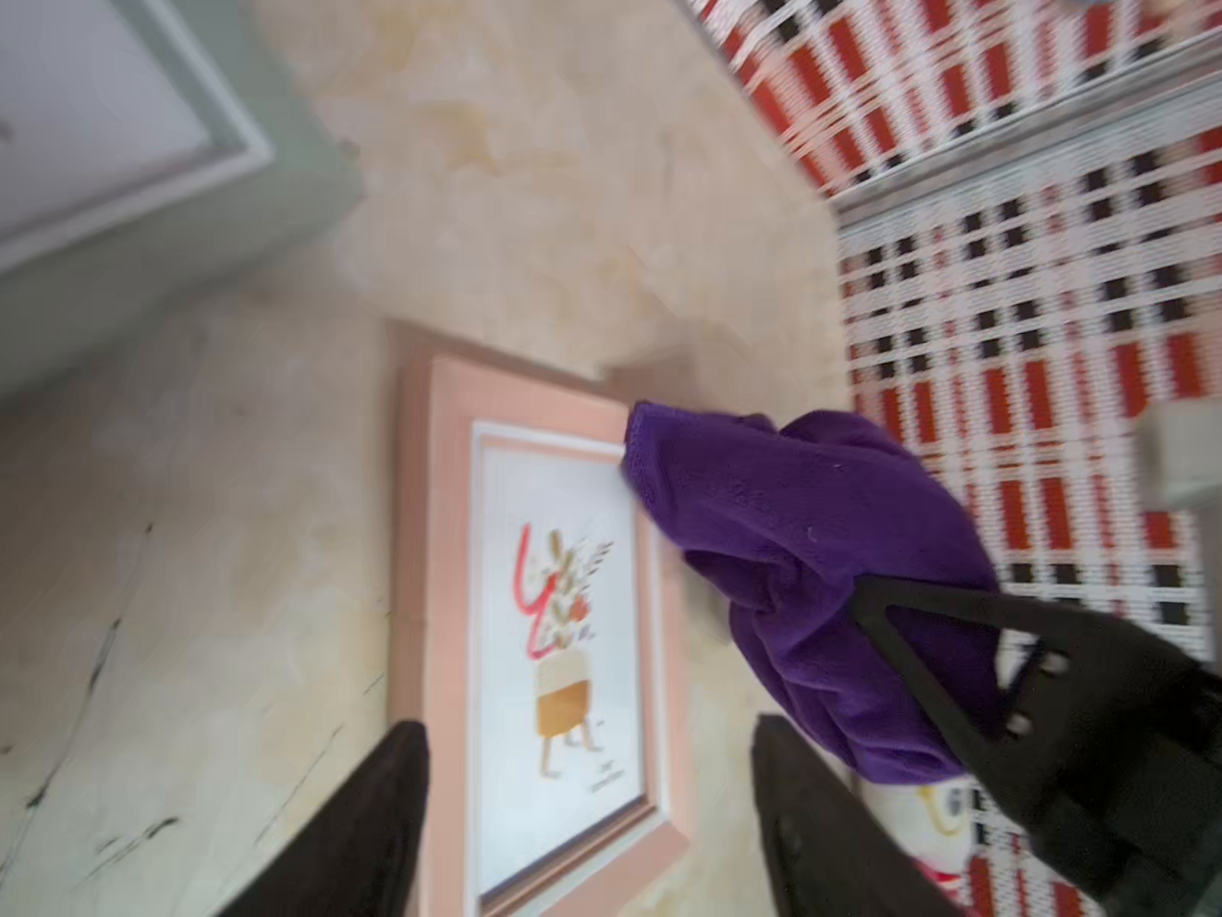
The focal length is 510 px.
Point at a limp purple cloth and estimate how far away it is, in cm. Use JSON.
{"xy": [787, 510], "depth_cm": 21.3}
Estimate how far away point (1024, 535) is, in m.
0.542
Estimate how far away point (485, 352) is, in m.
0.214
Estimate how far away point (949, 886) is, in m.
0.439
